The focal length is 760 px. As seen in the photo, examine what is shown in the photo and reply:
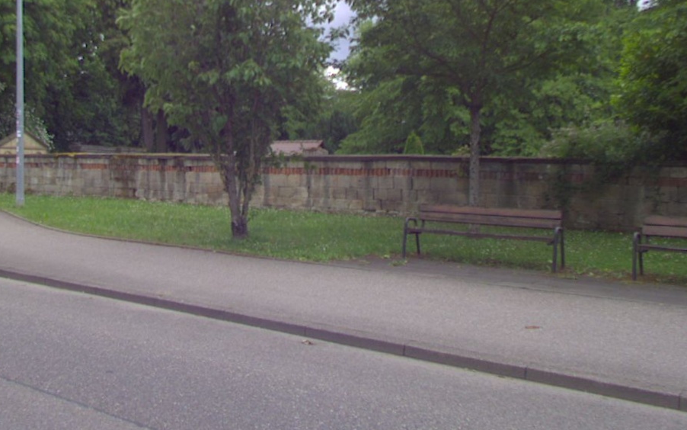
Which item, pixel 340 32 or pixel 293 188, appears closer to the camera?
pixel 340 32

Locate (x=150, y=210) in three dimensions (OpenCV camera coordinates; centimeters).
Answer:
(-472, -6, 1821)

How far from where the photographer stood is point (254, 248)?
11.9m

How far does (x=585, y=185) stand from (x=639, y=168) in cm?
96

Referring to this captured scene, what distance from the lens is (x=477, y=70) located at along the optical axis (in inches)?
588

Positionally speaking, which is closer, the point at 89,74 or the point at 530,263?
the point at 530,263

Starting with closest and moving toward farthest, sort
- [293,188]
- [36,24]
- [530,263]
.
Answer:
1. [530,263]
2. [293,188]
3. [36,24]

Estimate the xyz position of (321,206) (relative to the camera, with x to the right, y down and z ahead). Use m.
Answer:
(-0.56, -0.18, 18.10)

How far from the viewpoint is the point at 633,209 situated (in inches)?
598

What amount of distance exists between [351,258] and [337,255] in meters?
0.22

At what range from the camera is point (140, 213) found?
17889 millimetres

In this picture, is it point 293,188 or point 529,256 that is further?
point 293,188

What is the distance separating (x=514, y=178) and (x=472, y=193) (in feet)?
2.93

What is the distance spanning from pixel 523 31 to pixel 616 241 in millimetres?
3665

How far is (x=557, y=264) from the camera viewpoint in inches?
446

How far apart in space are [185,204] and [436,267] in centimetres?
1039

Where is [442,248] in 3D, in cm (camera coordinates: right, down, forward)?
(150, 49, 1252)

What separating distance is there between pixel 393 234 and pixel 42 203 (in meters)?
11.6

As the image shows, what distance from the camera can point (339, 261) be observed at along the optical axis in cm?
1111

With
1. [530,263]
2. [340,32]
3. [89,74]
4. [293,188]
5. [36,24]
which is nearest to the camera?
[530,263]

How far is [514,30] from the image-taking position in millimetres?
13726

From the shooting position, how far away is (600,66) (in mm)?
14841

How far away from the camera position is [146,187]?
67.7 ft
